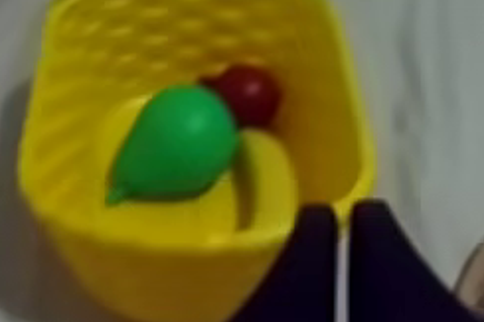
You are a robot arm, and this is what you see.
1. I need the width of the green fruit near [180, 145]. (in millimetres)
That'd be about 80 millimetres.
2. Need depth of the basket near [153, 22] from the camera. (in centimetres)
The depth is 53.5 centimetres.
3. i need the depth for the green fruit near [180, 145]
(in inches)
Maybe 19.4 inches.
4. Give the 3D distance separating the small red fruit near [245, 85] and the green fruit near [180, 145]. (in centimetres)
It's about 7.5 centimetres.
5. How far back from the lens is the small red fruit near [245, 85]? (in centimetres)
Roughly 54.5 centimetres.
